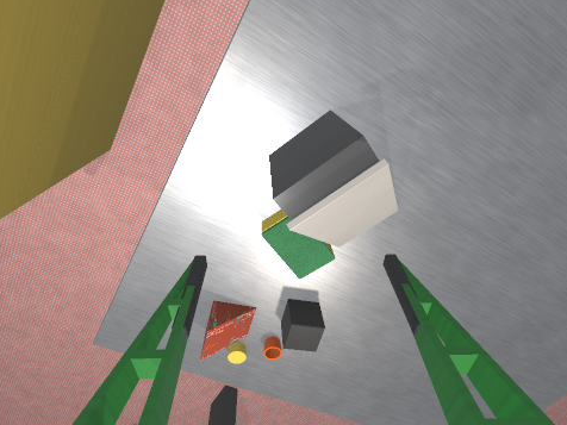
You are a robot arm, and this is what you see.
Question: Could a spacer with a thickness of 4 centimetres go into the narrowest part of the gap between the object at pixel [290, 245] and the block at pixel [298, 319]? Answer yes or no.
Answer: yes

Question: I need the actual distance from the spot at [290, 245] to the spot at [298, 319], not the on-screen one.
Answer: around 14 centimetres

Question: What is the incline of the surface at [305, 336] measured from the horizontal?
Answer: around 0°

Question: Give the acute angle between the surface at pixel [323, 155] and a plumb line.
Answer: around 1°

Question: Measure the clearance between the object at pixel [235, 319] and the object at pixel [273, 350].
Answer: around 4 centimetres

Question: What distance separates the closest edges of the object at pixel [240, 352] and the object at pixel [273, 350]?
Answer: around 3 centimetres

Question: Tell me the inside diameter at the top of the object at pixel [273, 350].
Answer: around 3 centimetres

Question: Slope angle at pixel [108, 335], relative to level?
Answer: around 0°

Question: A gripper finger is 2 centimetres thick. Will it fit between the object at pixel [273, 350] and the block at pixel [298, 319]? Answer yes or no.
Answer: yes

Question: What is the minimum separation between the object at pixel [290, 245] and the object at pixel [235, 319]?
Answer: around 12 centimetres

